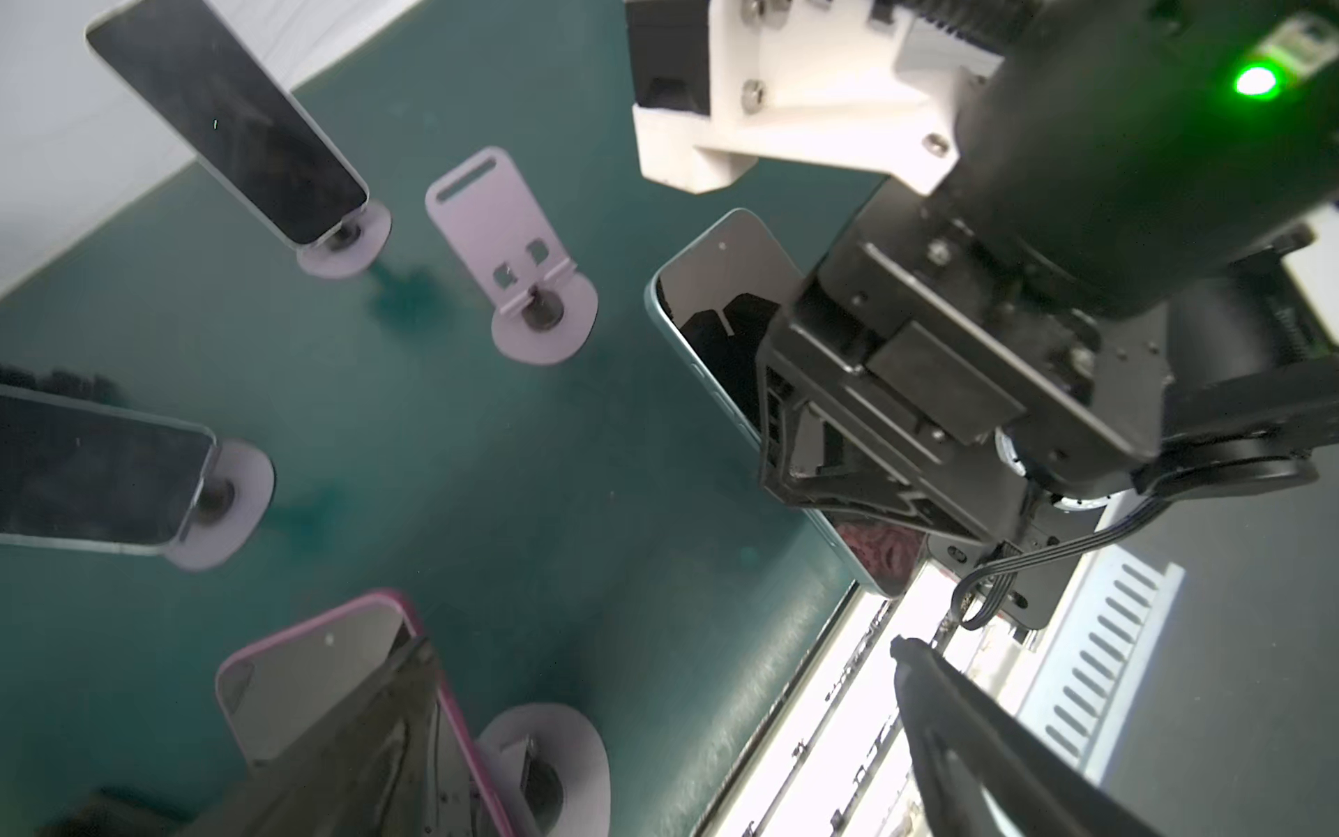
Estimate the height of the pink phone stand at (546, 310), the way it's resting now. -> 11.0 cm
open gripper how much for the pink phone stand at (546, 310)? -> 6.0 cm
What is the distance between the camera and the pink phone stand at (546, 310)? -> 36.5 cm
